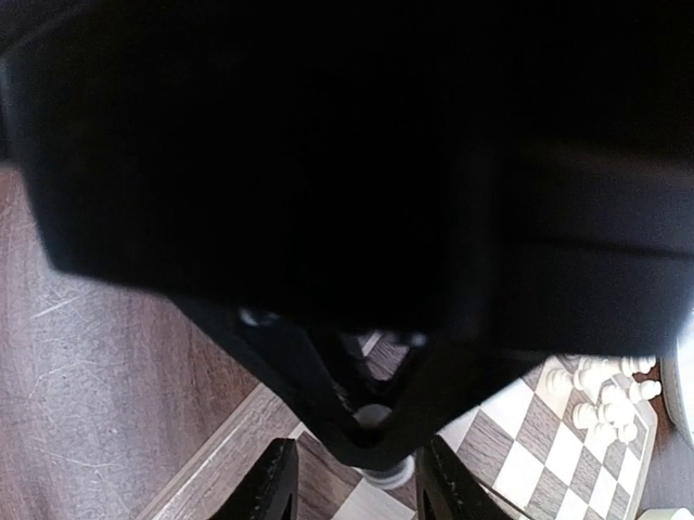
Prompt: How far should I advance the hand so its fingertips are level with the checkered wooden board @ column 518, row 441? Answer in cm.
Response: 4.5 cm more.

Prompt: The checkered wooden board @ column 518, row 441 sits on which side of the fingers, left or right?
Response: Pretty sure it's right.

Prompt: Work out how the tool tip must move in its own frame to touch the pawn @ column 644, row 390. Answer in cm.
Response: Move 18.2 cm to the right, 5.8 cm down and 6.1 cm forward.

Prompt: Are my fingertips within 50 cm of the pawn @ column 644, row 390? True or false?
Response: true

